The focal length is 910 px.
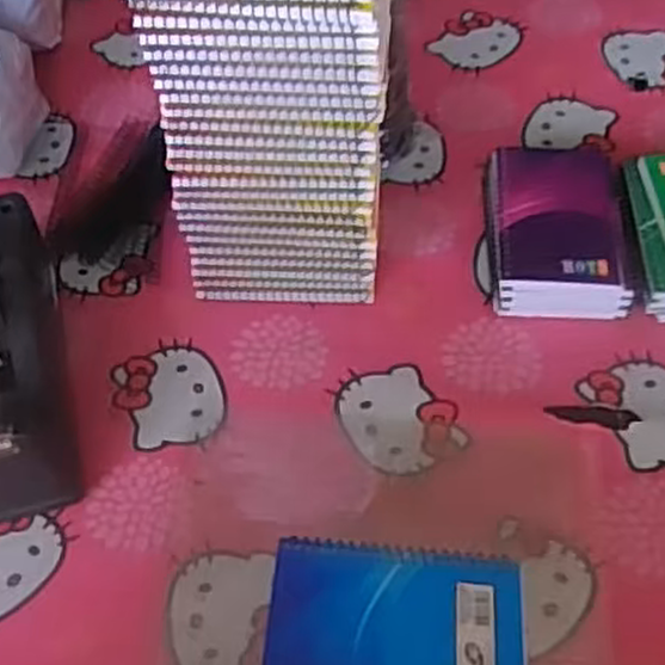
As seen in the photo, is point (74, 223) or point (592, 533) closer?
point (592, 533)

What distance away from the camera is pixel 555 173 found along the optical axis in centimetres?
69.0

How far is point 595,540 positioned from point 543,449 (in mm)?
64

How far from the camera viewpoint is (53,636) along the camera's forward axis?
535mm

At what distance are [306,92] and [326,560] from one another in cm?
26.3

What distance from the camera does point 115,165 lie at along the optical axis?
756 mm

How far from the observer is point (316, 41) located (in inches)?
19.16

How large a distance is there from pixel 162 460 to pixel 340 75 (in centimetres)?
27.4

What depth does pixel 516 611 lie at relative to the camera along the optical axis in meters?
0.483

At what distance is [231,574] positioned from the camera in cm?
55.7

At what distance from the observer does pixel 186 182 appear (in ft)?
1.944

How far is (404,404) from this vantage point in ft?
2.048

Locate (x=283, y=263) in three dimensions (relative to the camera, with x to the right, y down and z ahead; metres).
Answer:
(-0.035, -0.049, 0.646)

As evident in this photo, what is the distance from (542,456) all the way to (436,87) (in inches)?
14.69

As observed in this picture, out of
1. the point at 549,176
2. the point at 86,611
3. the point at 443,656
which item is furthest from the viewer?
the point at 549,176

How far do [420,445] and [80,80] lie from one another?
47.9cm

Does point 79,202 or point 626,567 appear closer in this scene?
point 626,567

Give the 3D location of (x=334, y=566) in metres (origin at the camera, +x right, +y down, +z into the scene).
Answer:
(0.001, 0.126, 0.496)

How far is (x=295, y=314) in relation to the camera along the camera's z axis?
0.670 m

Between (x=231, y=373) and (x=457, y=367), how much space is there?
0.520 ft

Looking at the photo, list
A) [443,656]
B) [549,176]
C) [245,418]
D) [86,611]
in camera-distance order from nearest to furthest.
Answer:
1. [443,656]
2. [86,611]
3. [245,418]
4. [549,176]

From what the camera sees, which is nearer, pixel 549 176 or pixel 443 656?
pixel 443 656

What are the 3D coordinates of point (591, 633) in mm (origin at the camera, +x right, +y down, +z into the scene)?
(148, 172, 540)
